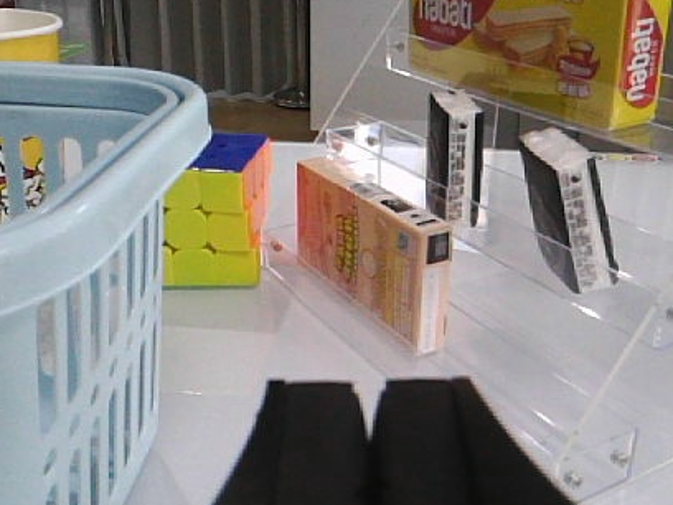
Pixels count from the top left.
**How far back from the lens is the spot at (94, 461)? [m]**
approx. 0.327 metres

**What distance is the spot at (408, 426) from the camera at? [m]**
approx. 0.103 metres

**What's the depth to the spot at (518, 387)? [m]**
approx. 0.481 metres

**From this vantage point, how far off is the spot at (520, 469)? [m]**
approx. 0.092 metres

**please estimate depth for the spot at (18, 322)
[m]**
approx. 0.226 metres

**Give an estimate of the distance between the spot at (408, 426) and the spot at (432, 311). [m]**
approx. 0.391 metres

